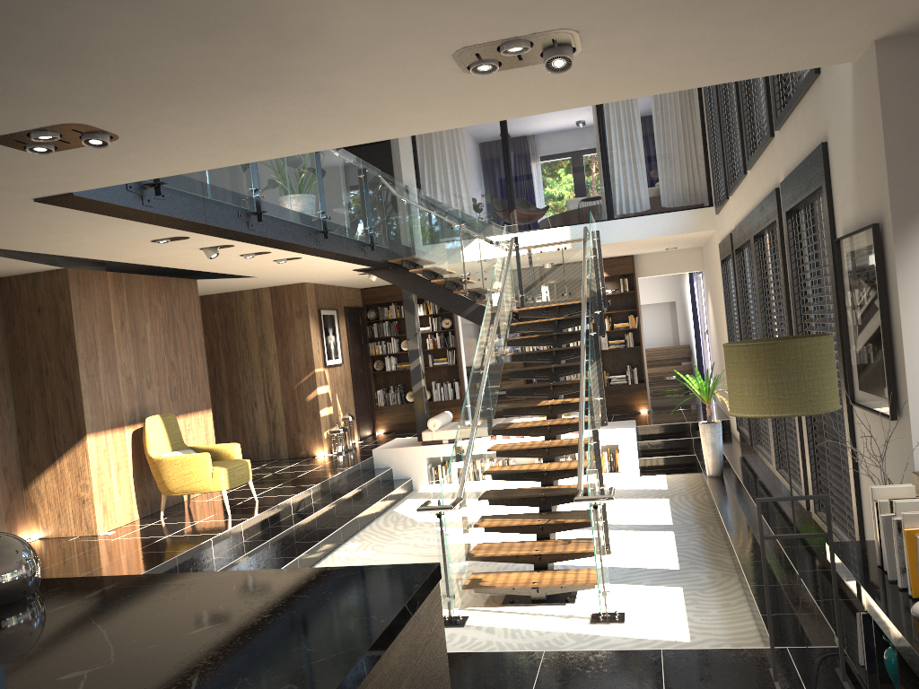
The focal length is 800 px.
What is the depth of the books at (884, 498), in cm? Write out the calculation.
Endpoints: (874, 484), (881, 566)
Physical span ≈ 32.7 cm
Span in the image = √((881 - 874)² + (566 - 484)²) = 82 px
Distance from the camera = focal length · physical span / span in the image = 800 · 32.7 / 82 = 319.0 cm
